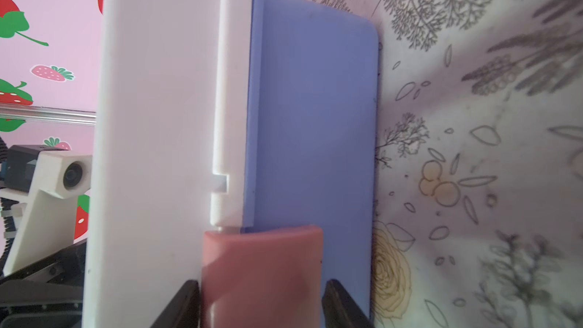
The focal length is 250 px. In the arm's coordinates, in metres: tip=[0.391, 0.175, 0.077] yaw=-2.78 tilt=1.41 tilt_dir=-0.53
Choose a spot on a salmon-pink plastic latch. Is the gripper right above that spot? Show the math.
Salmon-pink plastic latch: at (262, 271)
Going straight down, the gripper lands at: (396, 290)
Error right in the picture ~ 0.011 m (as if seen from straight overhead; perspective puts the point's pixel left of the landing spot)
Error up in the picture ~ 0.009 m
Picture right, in the arm's axes = (cos(yaw), sin(yaw)) = (cos(-2.78), sin(-2.78)) = (-0.935, -0.354)
Picture up, in the arm's axes = (-sin(yaw), cos(yaw)) = (0.354, -0.935)
Move = error right * picture right + error up * picture up = 0.011 * (-0.935, -0.354) + 0.009 * (0.354, -0.935) = (-0.007, -0.012) m
Target = tip + move = (0.391, 0.175) + (-0.007, -0.012) = (0.384, 0.163) m
Length of the move = sqrt((-0.007)**2 + (-0.012)**2) = 0.014 m
Lined up (within 0.02 m)? 0.014 < 0.02, so yes
